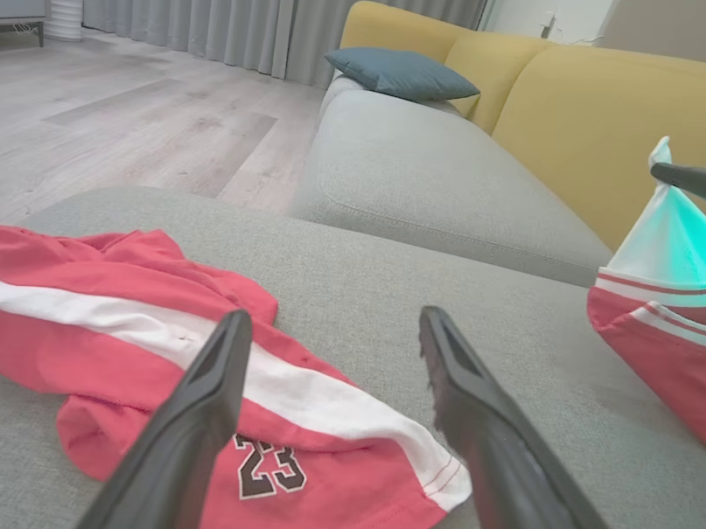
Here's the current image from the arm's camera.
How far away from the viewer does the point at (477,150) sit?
107.0 centimeters
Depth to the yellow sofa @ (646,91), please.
86.8 centimeters
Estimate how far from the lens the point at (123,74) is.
233.5 centimeters
